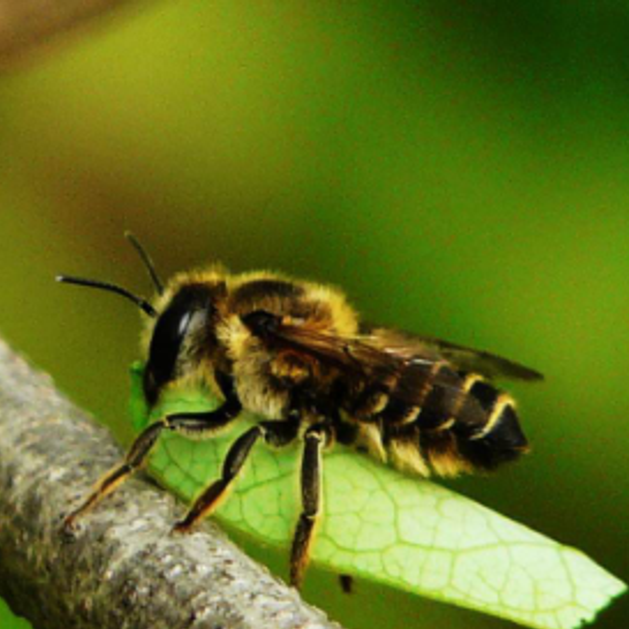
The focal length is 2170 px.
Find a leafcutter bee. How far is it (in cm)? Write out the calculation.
Position in the image: (312, 388)
Edges: (58, 277), (519, 425)
Size in the image = sqrt((519 - 58)^2 + (425 - 277)^2) = 484 px
Real size: about 1.7 cm
Distance from the camera = focal length * real size / size in the image = 2170 * 1.7 / 484 = 7.6 cm
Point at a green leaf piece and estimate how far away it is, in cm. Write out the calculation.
Position in the image: (388, 526)
Edges: (134, 425), (604, 604)
Size in the image = sqrt((604 - 134)^2 + (604 - 425)^2) = 503 px
Real size: about 1.4 cm
Distance from the camera = focal length * real size / size in the image = 2170 * 1.4 / 503 = 6.0 cm
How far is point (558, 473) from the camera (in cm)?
8.8
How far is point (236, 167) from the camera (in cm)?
9.7
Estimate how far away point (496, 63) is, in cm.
9.4
